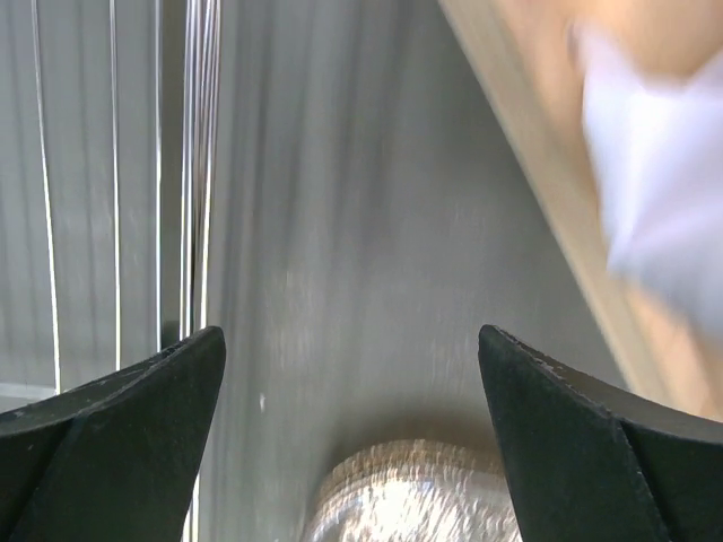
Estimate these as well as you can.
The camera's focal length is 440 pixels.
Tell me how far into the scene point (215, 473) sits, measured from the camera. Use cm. Around 26.6 centimeters.
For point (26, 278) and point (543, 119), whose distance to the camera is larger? Point (26, 278).
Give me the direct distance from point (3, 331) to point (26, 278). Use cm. Around 3.5 centimeters.
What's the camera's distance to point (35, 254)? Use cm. Around 22.2 centimeters.
